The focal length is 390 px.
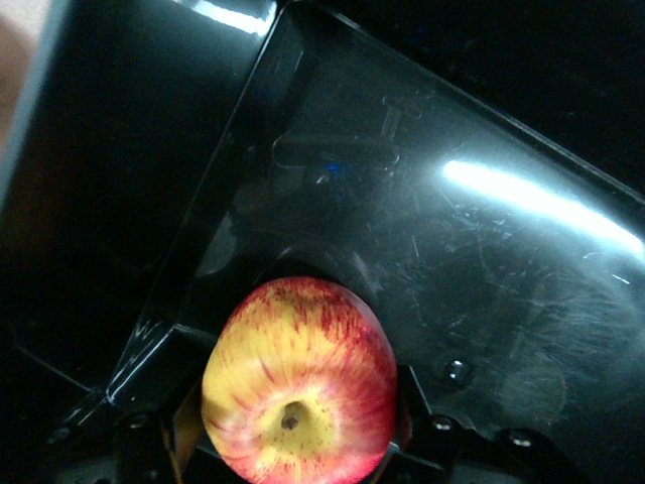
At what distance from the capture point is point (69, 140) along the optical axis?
0.279 feet

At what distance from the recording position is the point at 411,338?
0.620ft

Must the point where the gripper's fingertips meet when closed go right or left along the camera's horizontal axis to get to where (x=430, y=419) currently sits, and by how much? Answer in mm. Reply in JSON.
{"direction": "right", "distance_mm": 41}

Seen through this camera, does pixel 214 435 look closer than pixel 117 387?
Yes

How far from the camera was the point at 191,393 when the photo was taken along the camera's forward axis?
13.4 cm

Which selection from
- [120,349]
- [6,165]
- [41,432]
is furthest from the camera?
[120,349]

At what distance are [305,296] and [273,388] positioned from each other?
34 millimetres

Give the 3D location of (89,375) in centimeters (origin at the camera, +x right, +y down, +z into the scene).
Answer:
(-10.8, 5.9, 17.7)

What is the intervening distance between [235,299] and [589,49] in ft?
0.528

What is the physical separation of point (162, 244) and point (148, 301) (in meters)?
0.036

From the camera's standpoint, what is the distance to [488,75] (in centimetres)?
13.9

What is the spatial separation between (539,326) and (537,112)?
99mm

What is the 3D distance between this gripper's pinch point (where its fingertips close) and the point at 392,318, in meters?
0.056

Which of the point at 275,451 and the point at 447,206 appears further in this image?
the point at 447,206

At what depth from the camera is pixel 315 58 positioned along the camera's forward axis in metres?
0.161

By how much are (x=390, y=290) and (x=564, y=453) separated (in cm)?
12.8

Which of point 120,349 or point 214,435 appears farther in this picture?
point 120,349

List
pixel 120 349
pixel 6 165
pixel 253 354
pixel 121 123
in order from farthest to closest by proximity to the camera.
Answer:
pixel 120 349 > pixel 253 354 > pixel 121 123 > pixel 6 165

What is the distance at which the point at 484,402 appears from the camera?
19.6cm

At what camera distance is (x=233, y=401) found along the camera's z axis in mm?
125

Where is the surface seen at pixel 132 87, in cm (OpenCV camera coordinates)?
(-4.7, -3.9, 9.5)

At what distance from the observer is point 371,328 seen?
141 millimetres

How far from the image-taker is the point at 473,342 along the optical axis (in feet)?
0.617

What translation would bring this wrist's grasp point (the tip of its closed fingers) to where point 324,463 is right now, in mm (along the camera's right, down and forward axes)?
(10, 11, -33)

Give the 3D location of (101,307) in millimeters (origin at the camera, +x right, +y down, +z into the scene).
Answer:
(-86, 23, 149)

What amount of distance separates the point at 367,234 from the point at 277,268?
45 mm

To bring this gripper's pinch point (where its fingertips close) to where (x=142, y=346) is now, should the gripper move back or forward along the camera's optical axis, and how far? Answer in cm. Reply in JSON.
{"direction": "forward", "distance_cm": 3.1}
